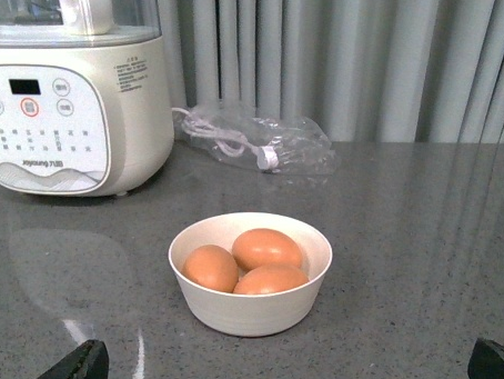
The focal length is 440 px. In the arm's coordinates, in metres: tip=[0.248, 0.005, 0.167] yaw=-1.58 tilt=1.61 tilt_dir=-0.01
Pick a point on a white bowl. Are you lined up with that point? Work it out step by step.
White bowl: pixel (249, 306)
Spot straight below the gripper: below the picture
Gap right in the picture ≈ -0.007 m
Gap up in the picture ≈ 0.151 m
Picture right, in the arm's axes = (cos(yaw), sin(yaw)) = (cos(-1.58), sin(-1.58)) = (-0.009, -1.000)
Picture up, in the arm's axes = (-sin(yaw), cos(yaw)) = (1.000, -0.009)
Move = gap right × picture right + gap up × picture up = -0.007 × (-0.009, -1.000) + 0.151 × (1.000, -0.009) = (0.151, 0.006) m
New position = tip + move = (0.248, 0.005) + (0.151, 0.006) = (0.399, 0.011) m
Distance to move = √(0.151² + 0.006²) = 0.151 m
Lined up (within 0.02 m)? 0.151 ≥ 0.02, so no
